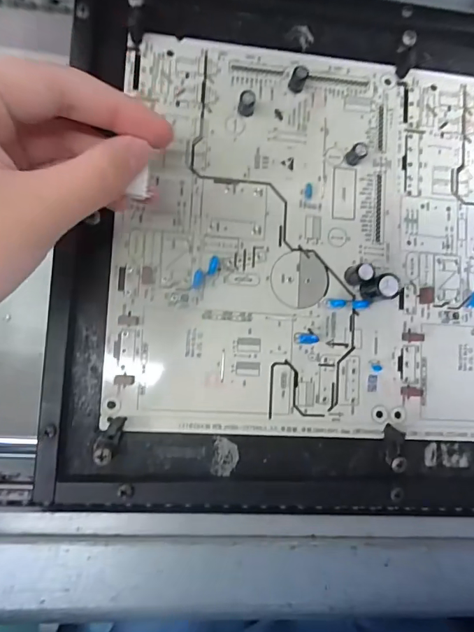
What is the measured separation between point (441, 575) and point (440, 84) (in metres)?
0.254

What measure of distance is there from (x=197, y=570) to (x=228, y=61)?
9.80 inches

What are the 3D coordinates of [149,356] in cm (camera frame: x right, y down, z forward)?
(-4.2, 1.9, 20.9)

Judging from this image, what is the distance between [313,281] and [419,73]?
0.131 meters

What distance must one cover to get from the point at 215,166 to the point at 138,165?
0.069 metres

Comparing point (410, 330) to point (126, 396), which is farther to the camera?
point (410, 330)

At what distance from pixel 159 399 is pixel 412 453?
0.130 m

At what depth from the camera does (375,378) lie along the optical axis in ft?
0.731

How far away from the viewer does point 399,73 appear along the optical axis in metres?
0.233

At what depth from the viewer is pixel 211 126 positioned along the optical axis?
0.222 metres

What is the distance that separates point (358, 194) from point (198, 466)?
16.1 cm

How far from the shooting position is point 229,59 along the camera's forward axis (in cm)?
22.6

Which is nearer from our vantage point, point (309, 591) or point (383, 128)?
point (309, 591)

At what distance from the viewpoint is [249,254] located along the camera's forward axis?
8.65 inches

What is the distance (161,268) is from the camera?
0.700ft

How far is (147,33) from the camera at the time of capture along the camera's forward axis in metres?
0.221

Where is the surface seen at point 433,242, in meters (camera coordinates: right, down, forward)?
(0.105, -0.039, 0.233)

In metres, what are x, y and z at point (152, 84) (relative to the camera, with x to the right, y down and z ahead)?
(-0.043, -0.117, 0.220)

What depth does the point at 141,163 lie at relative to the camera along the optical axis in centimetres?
16.1

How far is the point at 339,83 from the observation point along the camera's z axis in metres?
0.233
